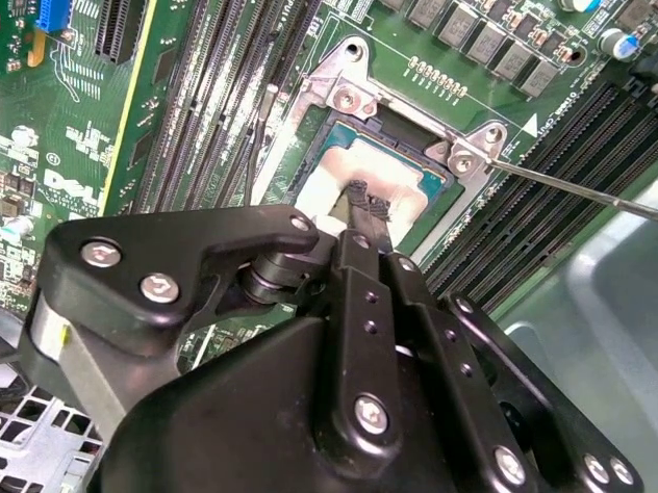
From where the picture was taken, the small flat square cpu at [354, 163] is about 144 millimetres away.
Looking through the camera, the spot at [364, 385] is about 67 millimetres away.
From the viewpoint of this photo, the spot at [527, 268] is 175 millimetres away.
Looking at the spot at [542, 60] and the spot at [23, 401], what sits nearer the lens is the spot at [542, 60].
